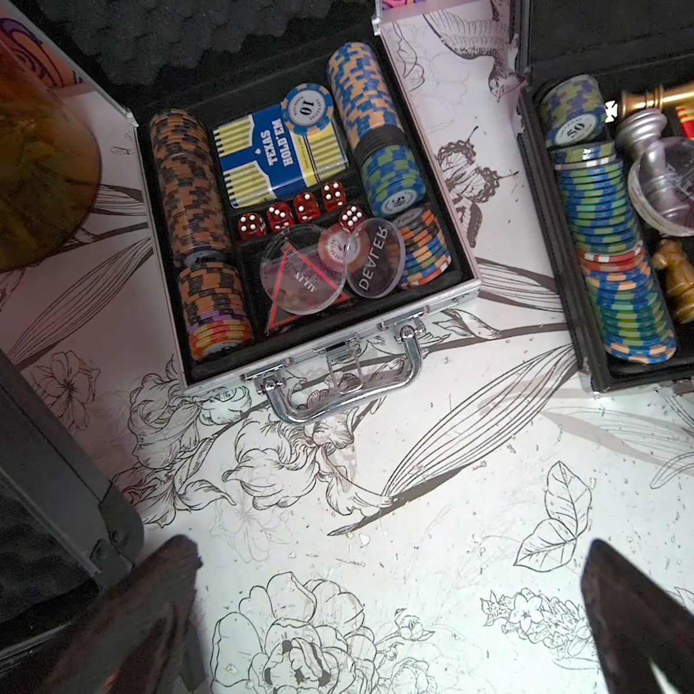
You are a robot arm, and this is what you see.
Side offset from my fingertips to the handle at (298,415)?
Left 61 mm

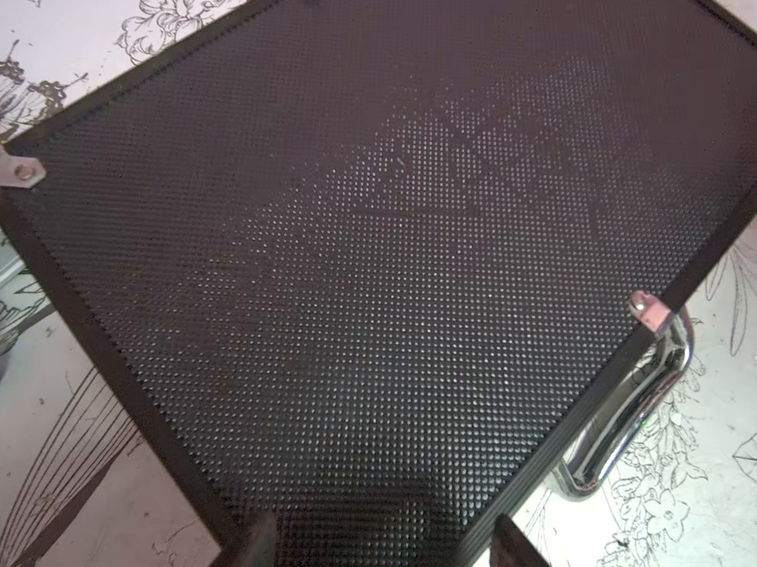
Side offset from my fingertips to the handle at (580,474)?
Right 91 mm

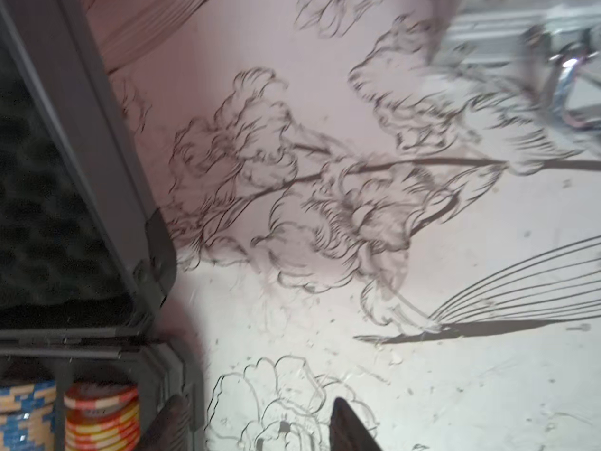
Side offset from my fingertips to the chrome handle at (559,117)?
Right 159 mm

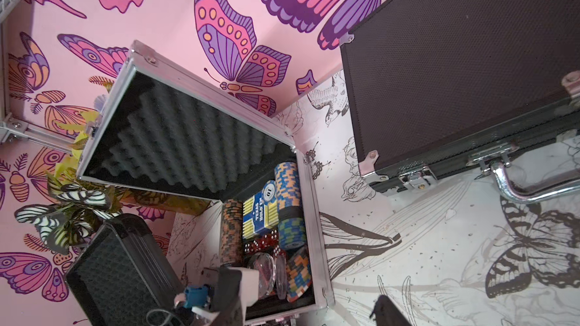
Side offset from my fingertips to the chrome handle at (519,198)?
Right 166 mm

